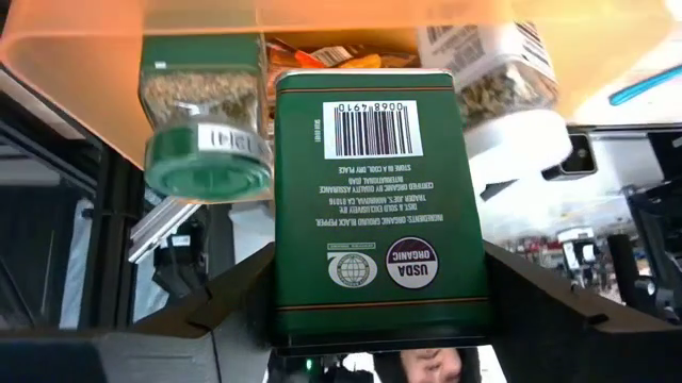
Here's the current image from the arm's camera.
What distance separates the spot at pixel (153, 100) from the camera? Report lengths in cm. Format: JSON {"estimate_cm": 12.0}
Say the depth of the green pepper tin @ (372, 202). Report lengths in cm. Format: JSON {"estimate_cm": 9.2}
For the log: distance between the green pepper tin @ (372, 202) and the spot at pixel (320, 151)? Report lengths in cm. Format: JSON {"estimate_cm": 2.0}
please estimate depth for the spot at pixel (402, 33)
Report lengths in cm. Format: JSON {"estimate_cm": 20.5}
